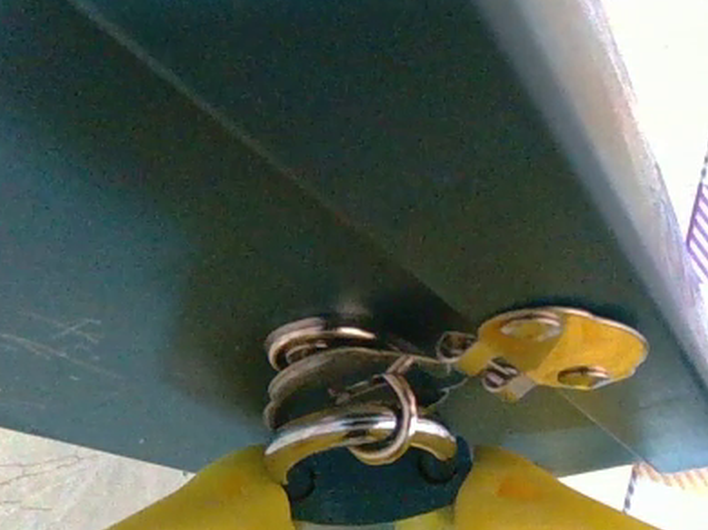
> Measure the straight-line distance from the painted tin located at (160, 64) to the padlock located at (363, 501).
60 millimeters
> Which is at less depth: the painted tin located at (160, 64) or the padlock located at (363, 501)?
the painted tin
> Any idea how far pixel (20, 462) is from pixel (114, 292)?
103 millimeters
> How far is pixel (348, 418) from where the picture was taken?
79 millimeters
> Of pixel (569, 333) and pixel (20, 462), which has the smaller depth?
pixel (569, 333)
> Estimate how far from the lens pixel (310, 210) is.
61 millimeters
> Report the depth value at pixel (473, 203).
55 millimeters
> Find the depth of pixel (580, 371).
74 millimeters
